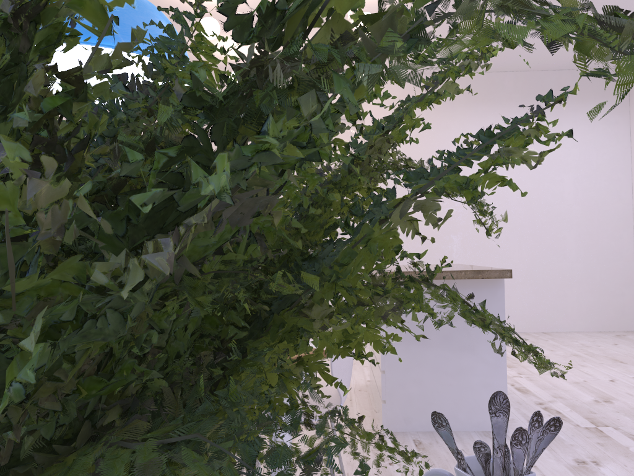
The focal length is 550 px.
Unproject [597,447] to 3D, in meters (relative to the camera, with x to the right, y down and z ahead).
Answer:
(1.33, 0.99, 2.59)

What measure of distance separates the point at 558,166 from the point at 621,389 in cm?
317

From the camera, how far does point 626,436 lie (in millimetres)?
2735

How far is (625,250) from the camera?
20.0 ft

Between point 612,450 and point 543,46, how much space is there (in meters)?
4.18

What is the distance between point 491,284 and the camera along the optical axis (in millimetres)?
2874

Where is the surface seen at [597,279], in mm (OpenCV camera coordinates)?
(3112, 457, 6100)

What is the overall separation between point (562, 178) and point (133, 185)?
21.6 ft

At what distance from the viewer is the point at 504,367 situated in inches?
113

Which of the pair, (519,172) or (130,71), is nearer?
(130,71)

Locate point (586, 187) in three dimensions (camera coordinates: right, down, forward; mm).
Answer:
(3008, -563, 6126)

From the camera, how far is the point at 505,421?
1.57 feet

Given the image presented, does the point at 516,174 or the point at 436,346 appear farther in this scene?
the point at 516,174

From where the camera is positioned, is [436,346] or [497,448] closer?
[497,448]

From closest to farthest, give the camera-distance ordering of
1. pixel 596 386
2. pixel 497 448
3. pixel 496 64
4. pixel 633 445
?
pixel 497 448, pixel 633 445, pixel 596 386, pixel 496 64

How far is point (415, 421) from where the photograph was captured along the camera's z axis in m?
2.87

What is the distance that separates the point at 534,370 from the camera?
4.24 meters

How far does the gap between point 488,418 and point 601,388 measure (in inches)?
50.3

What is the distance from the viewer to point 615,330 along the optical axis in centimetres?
608

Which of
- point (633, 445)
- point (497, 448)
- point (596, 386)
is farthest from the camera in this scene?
point (596, 386)

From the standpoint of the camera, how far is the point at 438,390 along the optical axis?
2871 millimetres

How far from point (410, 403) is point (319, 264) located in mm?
2842

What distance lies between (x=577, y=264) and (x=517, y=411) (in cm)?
346
